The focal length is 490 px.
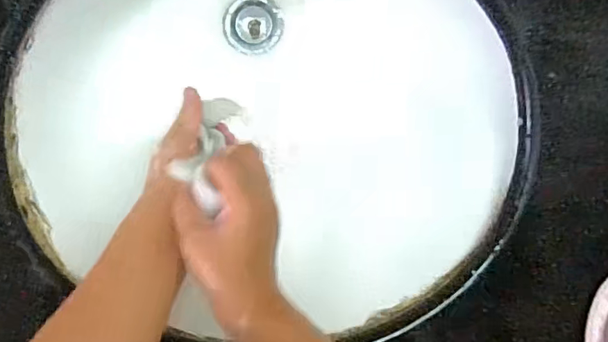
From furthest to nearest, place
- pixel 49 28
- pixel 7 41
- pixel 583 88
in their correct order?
pixel 583 88, pixel 49 28, pixel 7 41

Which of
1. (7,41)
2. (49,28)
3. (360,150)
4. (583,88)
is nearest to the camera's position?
(7,41)

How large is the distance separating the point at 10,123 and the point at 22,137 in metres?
0.026

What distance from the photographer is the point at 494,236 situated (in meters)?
0.455

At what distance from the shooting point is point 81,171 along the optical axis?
1.427 feet

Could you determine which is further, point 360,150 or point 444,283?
point 360,150

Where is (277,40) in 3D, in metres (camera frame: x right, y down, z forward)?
(-0.029, -0.141, 0.526)

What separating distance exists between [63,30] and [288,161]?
0.251 meters

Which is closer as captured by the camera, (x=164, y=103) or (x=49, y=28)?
(x=49, y=28)

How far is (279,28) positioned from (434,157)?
20.7 centimetres

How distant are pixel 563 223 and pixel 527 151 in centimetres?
8.0

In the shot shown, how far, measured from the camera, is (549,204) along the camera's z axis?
461mm

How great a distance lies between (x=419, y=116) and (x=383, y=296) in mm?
179

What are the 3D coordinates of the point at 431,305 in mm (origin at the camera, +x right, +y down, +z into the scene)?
(109, 116, 453)

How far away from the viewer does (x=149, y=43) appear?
18.82 inches

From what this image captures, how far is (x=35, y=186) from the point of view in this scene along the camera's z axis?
0.395m

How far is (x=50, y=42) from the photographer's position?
404 millimetres

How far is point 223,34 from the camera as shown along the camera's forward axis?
51.3 centimetres

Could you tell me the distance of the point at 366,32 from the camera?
51.4 cm

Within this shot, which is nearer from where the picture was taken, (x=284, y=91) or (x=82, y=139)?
(x=82, y=139)

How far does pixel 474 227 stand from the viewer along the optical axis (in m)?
0.478

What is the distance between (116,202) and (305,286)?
20.4 centimetres

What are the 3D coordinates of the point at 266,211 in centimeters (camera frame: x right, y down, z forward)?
(-2.7, 2.9, 35.1)
